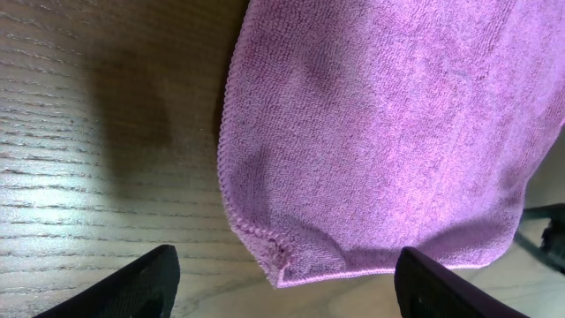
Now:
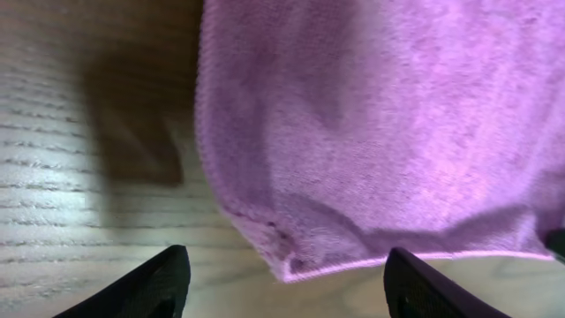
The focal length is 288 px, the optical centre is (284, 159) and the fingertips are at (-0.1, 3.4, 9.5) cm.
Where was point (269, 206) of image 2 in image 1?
[267, 224]
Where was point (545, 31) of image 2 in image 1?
[493, 85]
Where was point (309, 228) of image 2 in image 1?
[299, 244]
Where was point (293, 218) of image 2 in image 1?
[286, 235]
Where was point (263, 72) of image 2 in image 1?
[268, 118]
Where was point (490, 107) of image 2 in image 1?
[450, 145]
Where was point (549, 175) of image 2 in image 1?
[504, 200]
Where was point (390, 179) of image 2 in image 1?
[368, 203]
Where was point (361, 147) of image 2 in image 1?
[344, 177]
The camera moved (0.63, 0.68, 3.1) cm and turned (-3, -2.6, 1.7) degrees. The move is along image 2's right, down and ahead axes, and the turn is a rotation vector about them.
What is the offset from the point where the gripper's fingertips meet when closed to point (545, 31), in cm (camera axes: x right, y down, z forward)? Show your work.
In image 1: (493, 85)
Lens distortion: small
With the camera's turn undone = (493, 85) rotated by (3, 2.6, -1.7) degrees = (515, 59)
Parallax in x = 515 - 545 = -30 px
Pixels from centre = 515 - 284 = 231 px
Depth = (focal length × move right - pixels from centre × move ahead) / parallax = (288 × 0.63 - 231 × 3.1) / (-30) = (181.44 - 716.1) / (-30) = -534.66 / (-30) = 17.8 cm
Right of the camera ≈ 16.3 cm
Down from the camera ≈ -8.0 cm
From the fingertips = (right, down, depth) - fingertips = (16.3, -8.0, 17.8) - (-0.1, 3.4, 9.5) = (16.4, -11.4, 8.3) cm
If I closed now, would that point be between the fingertips? no
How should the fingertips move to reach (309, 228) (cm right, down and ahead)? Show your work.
In image 1: (299, 244)
Lens distortion: small
With the camera's turn undone = (299, 244) rotated by (3, 2.6, -1.7) degrees = (314, 227)
Parallax in x = 314 - 309 = 5 px, too small to triangulate
Depth by eye ≈ 13.6 cm
Right of the camera = (x - centre x) × depth / focal length = (309 - 284) × 13.6 / 288 = 1.2 cm
Down from the camera = (y - centre y) × depth / focal length = (228 - 159) × 13.6 / 288 = 3.3 cm
From the fingertips = (right, down, depth) - fingertips = (1.2, 3.3, 13.6) - (-0.1, 3.4, 9.5) = (1.3, -0.1, 4.1) cm
If I closed now, would that point be between the fingertips? no
